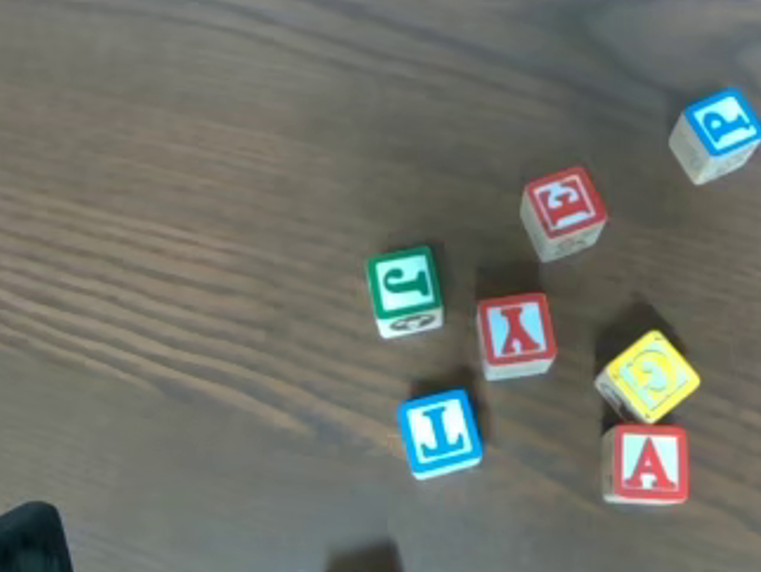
Give me the depth of the yellow cube at (648,379). I need it in m. Answer: 0.325 metres
Could a parallel gripper set to 0.06 metres close around the yellow cube at (648,379)? Answer: yes
The blue-lettered wooden cube at (717,138) — depth in m? Answer: 0.361 metres
Based on this photo, what's the distance between the yellow cube at (648,379) and the blue-lettered wooden cube at (717,138) in m? Answer: 0.122 metres
